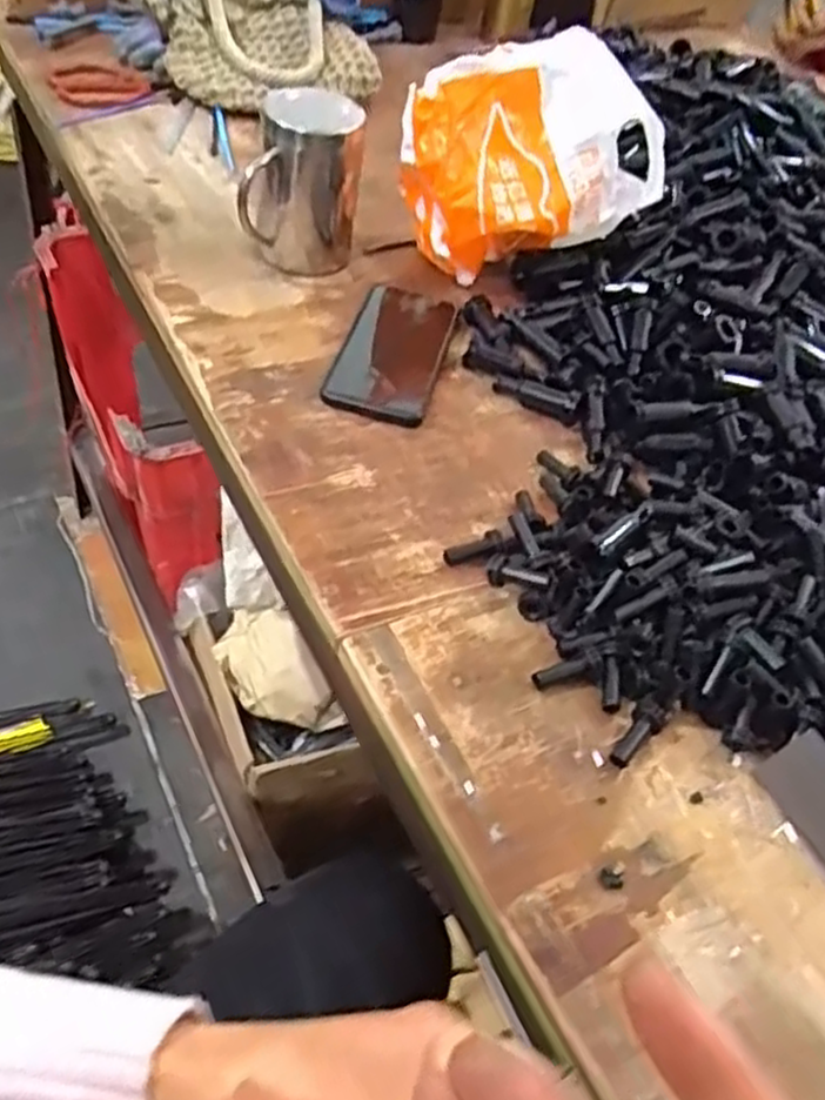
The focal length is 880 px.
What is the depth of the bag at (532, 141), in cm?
70.9
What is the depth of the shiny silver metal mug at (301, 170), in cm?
69.3
